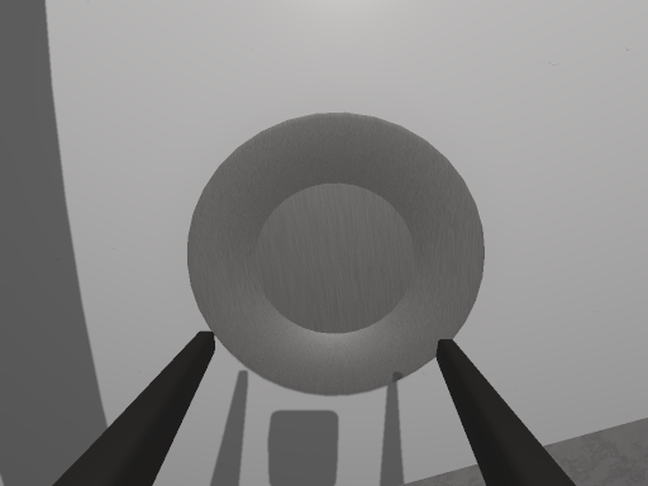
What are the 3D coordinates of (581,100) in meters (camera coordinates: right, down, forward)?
(0.149, -0.082, 0.199)

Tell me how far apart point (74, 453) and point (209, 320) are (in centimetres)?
18.0

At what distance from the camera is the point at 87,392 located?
0.26m

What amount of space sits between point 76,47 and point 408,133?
7.57 inches

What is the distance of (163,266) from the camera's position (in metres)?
0.23

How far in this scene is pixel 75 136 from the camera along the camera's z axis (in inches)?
8.16

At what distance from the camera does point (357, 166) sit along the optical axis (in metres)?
0.20

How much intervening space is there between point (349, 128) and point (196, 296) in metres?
0.14

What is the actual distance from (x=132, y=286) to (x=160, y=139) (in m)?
0.10

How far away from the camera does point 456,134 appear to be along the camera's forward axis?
205mm

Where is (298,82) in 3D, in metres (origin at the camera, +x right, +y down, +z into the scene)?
(-0.015, -0.092, 0.198)

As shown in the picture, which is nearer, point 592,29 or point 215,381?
point 592,29

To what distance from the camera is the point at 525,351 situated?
0.24 metres

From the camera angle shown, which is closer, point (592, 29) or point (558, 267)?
point (592, 29)

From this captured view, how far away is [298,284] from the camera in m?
0.23

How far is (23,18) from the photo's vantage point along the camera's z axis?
19.0cm

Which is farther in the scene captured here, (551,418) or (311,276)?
(551,418)
